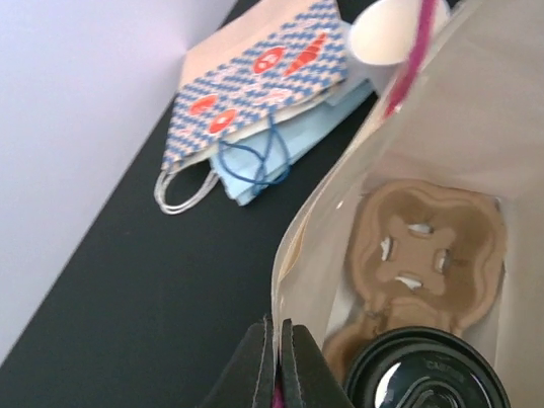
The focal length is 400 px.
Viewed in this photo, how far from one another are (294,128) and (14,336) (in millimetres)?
537

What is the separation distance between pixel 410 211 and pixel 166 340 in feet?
1.046

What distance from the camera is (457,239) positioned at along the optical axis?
29.8 cm

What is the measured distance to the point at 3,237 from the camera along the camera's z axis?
0.567 metres

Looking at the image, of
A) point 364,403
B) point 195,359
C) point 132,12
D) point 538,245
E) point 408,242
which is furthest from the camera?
point 132,12

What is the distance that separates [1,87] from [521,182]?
1.954ft

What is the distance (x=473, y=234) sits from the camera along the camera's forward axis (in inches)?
11.44

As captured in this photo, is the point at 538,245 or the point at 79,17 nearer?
the point at 538,245

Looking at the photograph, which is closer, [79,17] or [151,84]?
[79,17]

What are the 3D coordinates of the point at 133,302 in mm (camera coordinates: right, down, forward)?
(-180, 127, 515)

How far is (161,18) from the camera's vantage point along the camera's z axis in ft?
2.161

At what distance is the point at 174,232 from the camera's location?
1.753 ft

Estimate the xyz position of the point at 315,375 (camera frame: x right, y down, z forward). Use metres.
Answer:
(0.007, 0.028, 0.066)

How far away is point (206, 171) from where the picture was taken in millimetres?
558

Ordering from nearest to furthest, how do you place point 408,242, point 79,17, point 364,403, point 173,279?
1. point 364,403
2. point 408,242
3. point 173,279
4. point 79,17

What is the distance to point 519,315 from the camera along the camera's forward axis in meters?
0.261

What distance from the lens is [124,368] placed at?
47.5cm

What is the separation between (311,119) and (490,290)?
0.285m

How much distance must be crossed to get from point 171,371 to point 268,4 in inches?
21.20

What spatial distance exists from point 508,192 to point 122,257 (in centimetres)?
48.3

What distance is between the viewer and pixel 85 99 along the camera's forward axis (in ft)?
1.970

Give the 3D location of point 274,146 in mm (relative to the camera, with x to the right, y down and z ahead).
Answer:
(3, -70, 485)

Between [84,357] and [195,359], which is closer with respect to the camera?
[195,359]
